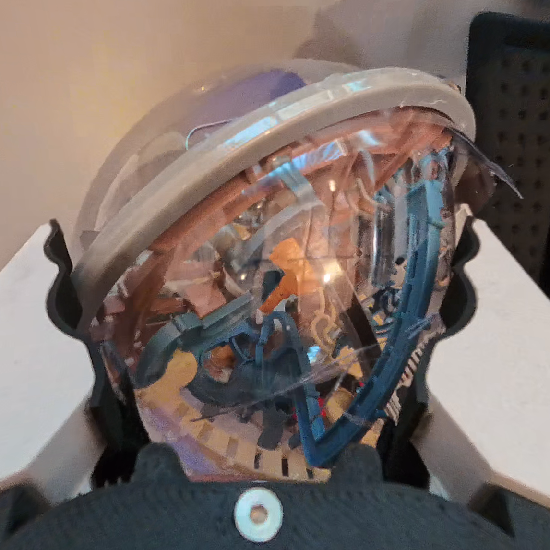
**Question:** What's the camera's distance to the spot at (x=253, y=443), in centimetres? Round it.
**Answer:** 13 centimetres

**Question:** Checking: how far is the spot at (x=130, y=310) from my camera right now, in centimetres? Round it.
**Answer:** 11 centimetres

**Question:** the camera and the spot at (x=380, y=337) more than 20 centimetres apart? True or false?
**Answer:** False

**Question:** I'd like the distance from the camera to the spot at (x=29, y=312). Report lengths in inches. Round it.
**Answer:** 3 inches

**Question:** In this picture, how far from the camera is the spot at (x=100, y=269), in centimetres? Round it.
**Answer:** 10 centimetres

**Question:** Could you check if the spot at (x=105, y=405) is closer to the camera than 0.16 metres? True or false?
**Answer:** True

